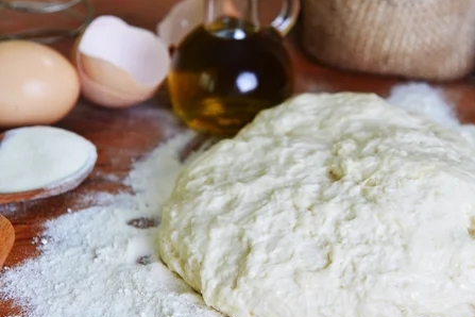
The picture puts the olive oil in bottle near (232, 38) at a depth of 0.636 metres.
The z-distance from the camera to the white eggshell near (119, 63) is 0.650 metres.
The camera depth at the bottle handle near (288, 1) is 0.689 metres.
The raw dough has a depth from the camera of 0.547 metres.
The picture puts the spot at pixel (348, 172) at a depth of 0.571 metres.
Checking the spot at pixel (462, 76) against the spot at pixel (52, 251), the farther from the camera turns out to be the spot at pixel (462, 76).
